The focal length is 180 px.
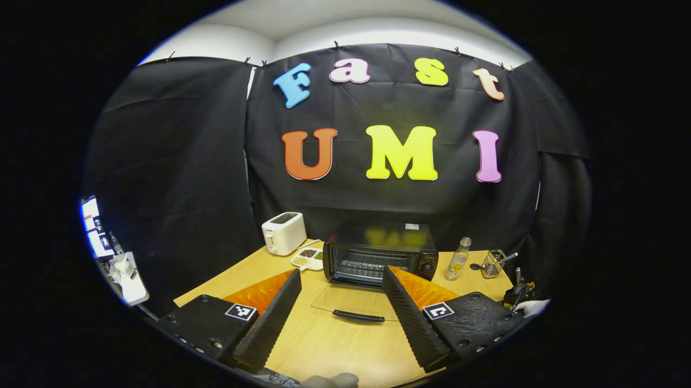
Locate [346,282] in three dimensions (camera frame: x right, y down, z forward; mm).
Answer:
(9, 308, 490)

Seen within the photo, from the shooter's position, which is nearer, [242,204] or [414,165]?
[414,165]

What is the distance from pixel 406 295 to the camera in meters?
0.09

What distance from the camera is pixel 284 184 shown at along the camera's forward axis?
2.891 feet

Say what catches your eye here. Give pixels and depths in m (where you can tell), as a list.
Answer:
- clear bottle (458, 258)
- black electric oven (378, 250): 0.428 m
- small snack tray (309, 258): 0.642 m
- white toaster (283, 231): 0.651 m
- wire basket (492, 263)
- wooden table (334, 345)

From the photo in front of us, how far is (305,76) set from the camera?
2.407 feet

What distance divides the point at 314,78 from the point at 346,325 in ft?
3.99

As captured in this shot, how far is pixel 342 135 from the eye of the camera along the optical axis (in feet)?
2.55

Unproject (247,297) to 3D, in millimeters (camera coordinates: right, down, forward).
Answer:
(-63, 75, 82)

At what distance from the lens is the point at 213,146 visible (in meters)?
0.65

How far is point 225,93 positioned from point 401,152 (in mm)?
1018

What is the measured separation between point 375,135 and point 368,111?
14.6 cm

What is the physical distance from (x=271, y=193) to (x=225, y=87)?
2.595ft

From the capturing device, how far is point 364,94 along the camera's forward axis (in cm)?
70.1

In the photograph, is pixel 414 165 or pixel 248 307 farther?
pixel 414 165

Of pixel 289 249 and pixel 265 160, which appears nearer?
pixel 289 249

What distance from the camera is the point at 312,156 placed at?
834 mm

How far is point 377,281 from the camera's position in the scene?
1.546ft
